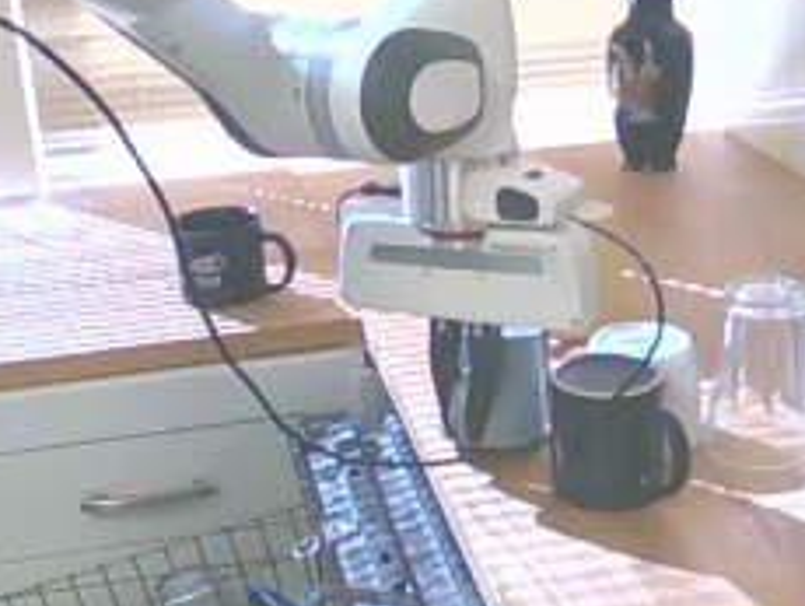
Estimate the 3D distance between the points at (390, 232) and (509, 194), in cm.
11.3
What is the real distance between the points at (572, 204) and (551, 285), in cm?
5.8
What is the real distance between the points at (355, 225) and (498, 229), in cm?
12.5
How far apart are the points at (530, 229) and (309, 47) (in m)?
0.196
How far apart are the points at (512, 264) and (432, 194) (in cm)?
7.7
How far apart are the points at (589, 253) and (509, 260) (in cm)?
5.7
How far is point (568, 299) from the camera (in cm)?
96.1
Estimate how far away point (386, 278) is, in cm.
103.2
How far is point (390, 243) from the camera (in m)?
1.024
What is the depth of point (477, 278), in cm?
99.4
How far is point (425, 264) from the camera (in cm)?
101.2
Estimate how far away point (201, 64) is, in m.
0.890
